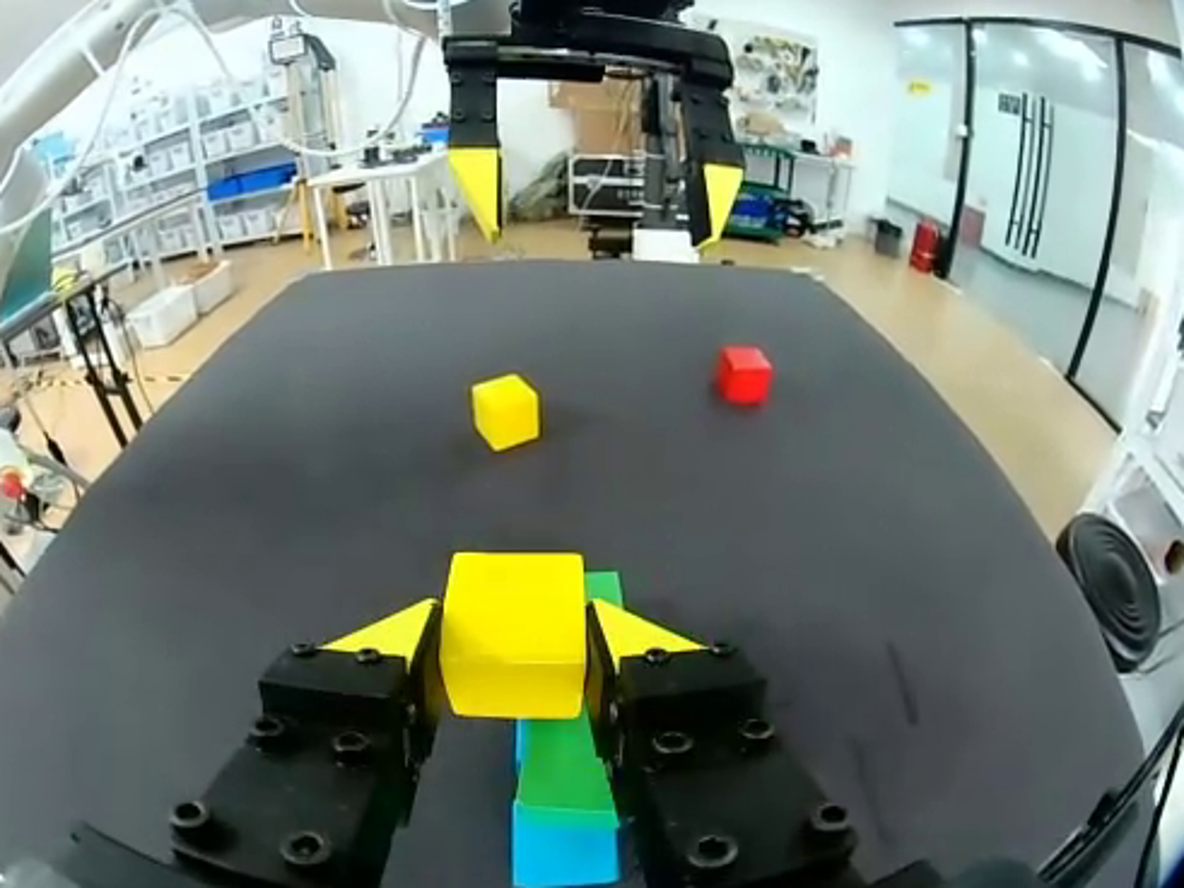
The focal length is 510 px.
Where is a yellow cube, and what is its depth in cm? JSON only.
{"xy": [507, 413], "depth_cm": 29.9}
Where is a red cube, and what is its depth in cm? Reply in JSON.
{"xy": [743, 377], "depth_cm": 33.0}
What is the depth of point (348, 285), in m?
0.56
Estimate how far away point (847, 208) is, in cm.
374.2
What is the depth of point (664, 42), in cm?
18.1
